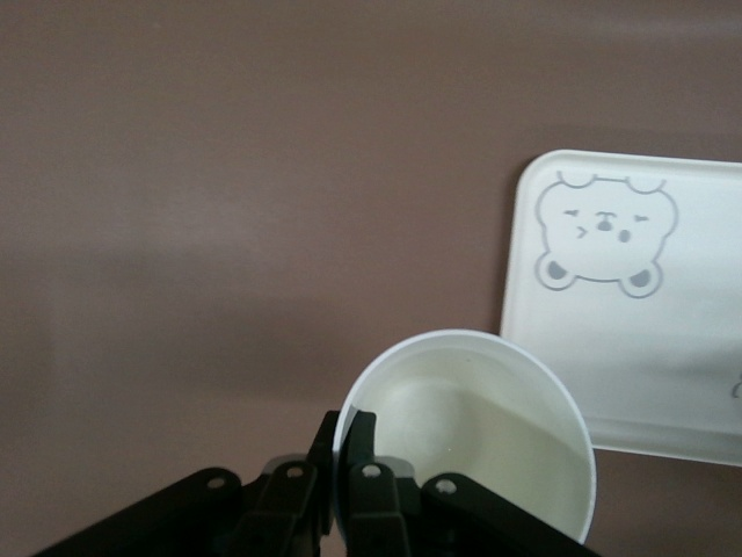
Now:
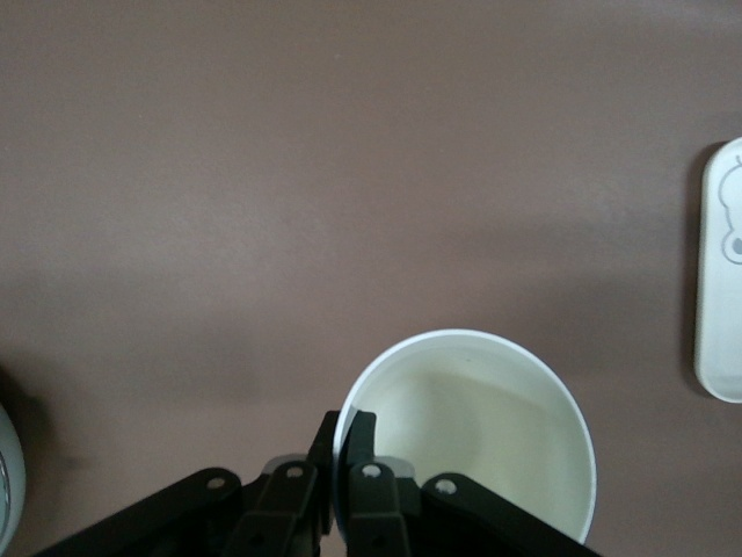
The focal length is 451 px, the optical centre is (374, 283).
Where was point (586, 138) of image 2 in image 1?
[398, 137]
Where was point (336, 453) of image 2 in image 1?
on the gripper
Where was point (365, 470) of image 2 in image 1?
on the gripper
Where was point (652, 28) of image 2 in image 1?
[475, 27]
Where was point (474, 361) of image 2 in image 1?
moved
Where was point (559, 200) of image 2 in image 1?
[364, 199]
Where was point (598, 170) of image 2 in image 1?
[409, 171]
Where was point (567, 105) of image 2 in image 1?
[381, 99]
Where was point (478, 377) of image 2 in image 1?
moved
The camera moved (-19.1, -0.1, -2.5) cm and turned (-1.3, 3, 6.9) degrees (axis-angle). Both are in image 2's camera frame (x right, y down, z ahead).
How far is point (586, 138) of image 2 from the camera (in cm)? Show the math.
In image 1: (398, 137)
Lens distortion: small
Corrected for the turn = (398, 137) rotated by (1.3, -3, -6.9) degrees = (356, 125)
Disparity in x = 356 - 586 = -230 px
Pixels from centre = 356 - 374 = -18 px
Depth = (focal length * move right - pixels from centre * move ahead) / disparity = (451 * (-19.1) - (-18) * (-2.5)) / (-230) = (-8614.1 - 45) / (-230) = -8659.1 / (-230) = 37.6 cm
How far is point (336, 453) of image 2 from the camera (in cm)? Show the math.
In image 1: it moves with the camera, so can't triangulate
Estimated depth ~ 13.3 cm
